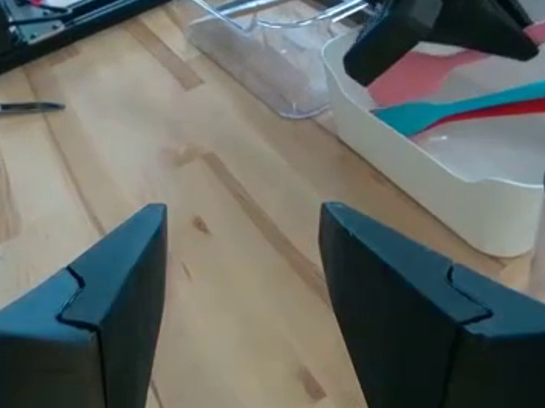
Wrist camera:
The side of the gripper that the pink utensil @ (412, 80) is on is the right.
To line up with the white tray @ (507, 144), the gripper must shift right.
The TCP must translate sideways to align with the teal utensil @ (409, 117), by 0.147 m right.
Only counting the approach direction, the pink utensil @ (412, 80) is forward of the fingertip plane by 0.290 m.
